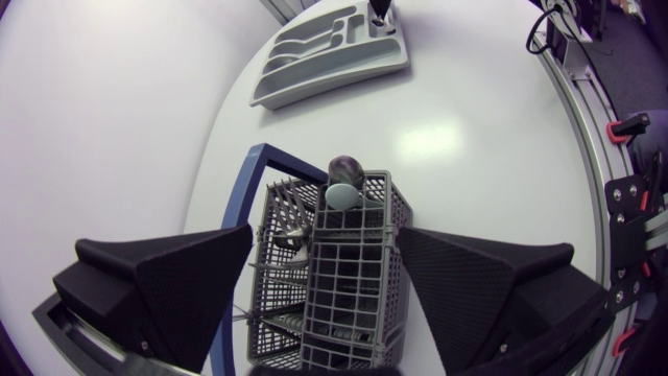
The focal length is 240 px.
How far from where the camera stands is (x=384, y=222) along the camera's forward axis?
187 mm

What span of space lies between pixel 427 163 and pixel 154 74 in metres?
0.758

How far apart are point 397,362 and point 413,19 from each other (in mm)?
627

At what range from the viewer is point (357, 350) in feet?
0.524

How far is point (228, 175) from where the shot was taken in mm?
549

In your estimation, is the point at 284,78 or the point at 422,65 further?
the point at 284,78

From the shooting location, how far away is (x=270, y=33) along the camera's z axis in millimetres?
1044

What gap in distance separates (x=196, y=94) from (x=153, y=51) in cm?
22.2

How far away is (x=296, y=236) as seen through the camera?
201mm

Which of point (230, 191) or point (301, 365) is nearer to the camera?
point (301, 365)

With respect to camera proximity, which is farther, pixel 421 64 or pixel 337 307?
pixel 421 64

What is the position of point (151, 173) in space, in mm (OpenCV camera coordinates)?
(-482, 9, 535)

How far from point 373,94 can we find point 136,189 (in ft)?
2.057

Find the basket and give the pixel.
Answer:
(350, 287)

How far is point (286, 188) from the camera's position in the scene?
262 millimetres

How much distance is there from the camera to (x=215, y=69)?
0.755 metres

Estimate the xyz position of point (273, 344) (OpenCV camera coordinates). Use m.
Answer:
(-0.060, 0.205, 0.221)

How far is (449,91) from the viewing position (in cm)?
32.7
